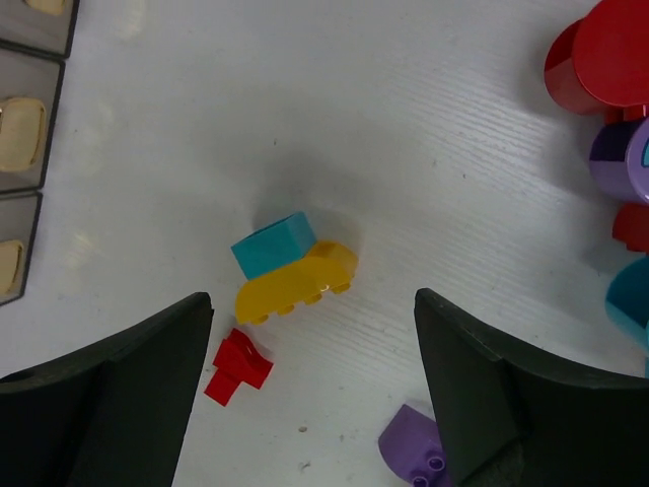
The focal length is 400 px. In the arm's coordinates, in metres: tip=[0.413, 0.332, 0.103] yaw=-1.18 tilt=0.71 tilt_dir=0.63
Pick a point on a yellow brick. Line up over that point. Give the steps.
Yellow brick: pixel (295, 282)
Spot straight below the gripper: (332, 271)
Gap right in the image ~ -0.018 m
Gap up in the image ~ -0.006 m
Image right, in the arm's axes = (cos(yaw), sin(yaw)) = (cos(-1.18), sin(-1.18)) = (0.381, -0.925)
Image up, in the arm's axes = (-sin(yaw), cos(yaw)) = (0.925, 0.381)
Move = gap right * image right + gap up * image up = -0.018 * (0.381, -0.925) + (-0.006) * (0.925, 0.381) = (-0.012, 0.014) m
New position = tip + move = (0.413, 0.332) + (-0.012, 0.014) = (0.401, 0.346) m
Distance to move = sqrt((-0.012)**2 + 0.014**2) = 0.018 m
Lined up to begin with (within 0.02 m)? 0.018 < 0.02, so yes
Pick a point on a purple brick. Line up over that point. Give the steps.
Purple brick: pixel (416, 451)
Spot straight below the gripper: (332, 271)
Gap right in the image ~ 0.042 m
Gap up in the image ~ -0.106 m
Image right, in the arm's axes = (cos(yaw), sin(yaw)) = (cos(-1.18), sin(-1.18)) = (0.381, -0.925)
Image up, in the arm's axes = (-sin(yaw), cos(yaw)) = (0.925, 0.381)
Move = gap right * image right + gap up * image up = 0.042 * (0.381, -0.925) + (-0.106) * (0.925, 0.381) = (-0.082, -0.079) m
New position = tip + move = (0.413, 0.332) + (-0.082, -0.079) = (0.331, 0.253) m
Distance to move = sqrt((-0.082)**2 + (-0.079)**2) = 0.114 m
Lined up to begin with (within 0.02 m)? 0.114 >= 0.02, so no
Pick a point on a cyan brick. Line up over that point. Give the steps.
Cyan brick: pixel (274, 244)
Spot straight below the gripper: (332, 271)
Gap right in the image ~ -0.027 m
Gap up in the image ~ 0.012 m
Image right, in the arm's axes = (cos(yaw), sin(yaw)) = (cos(-1.18), sin(-1.18)) = (0.381, -0.925)
Image up, in the arm's axes = (-sin(yaw), cos(yaw)) = (0.925, 0.381)
Move = gap right * image right + gap up * image up = -0.027 * (0.381, -0.925) + 0.012 * (0.925, 0.381) = (0.001, 0.030) m
New position = tip + move = (0.413, 0.332) + (0.001, 0.030) = (0.414, 0.362) m
Distance to move = sqrt(0.001**2 + 0.030**2) = 0.030 m
Lined up to begin with (within 0.02 m)? 0.030 >= 0.02, so no
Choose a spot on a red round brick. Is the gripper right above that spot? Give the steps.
Red round brick: pixel (598, 66)
Spot straight below the gripper: (332, 271)
Gap right in the image ~ 0.097 m
Gap up in the image ~ 0.080 m
Image right, in the arm's axes = (cos(yaw), sin(yaw)) = (cos(-1.18), sin(-1.18)) = (0.381, -0.925)
Image up, in the arm's axes = (-sin(yaw), cos(yaw)) = (0.925, 0.381)
Move = gap right * image right + gap up * image up = 0.097 * (0.381, -0.925) + 0.080 * (0.925, 0.381) = (0.111, -0.059) m
New position = tip + move = (0.413, 0.332) + (0.111, -0.059) = (0.524, 0.273) m
Distance to move = sqrt(0.111**2 + (-0.059)**2) = 0.126 m
Lined up (within 0.02 m)? 0.126 >= 0.02, so no
